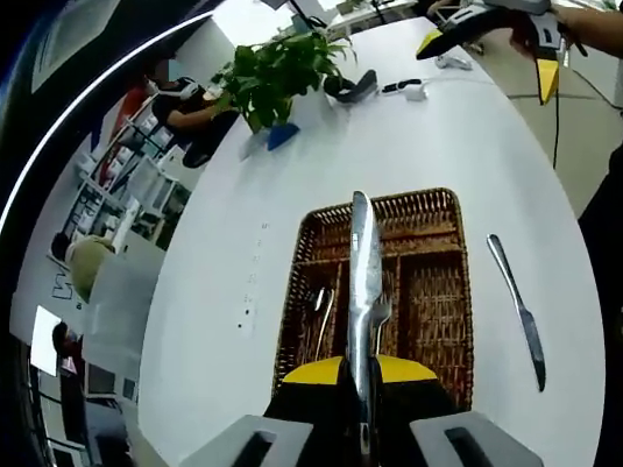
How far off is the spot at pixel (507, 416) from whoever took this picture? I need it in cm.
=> It's about 15.3 cm away.
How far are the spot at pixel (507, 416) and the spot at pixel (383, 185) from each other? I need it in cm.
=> Somewhere around 42.0 cm.
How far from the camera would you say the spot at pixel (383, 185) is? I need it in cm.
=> The camera is 43.4 cm from the spot at pixel (383, 185).
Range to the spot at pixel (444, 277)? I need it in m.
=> I'd estimate 0.289 m.
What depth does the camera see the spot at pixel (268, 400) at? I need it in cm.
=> 33.9 cm.
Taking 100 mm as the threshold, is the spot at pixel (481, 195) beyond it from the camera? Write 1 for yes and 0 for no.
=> 1
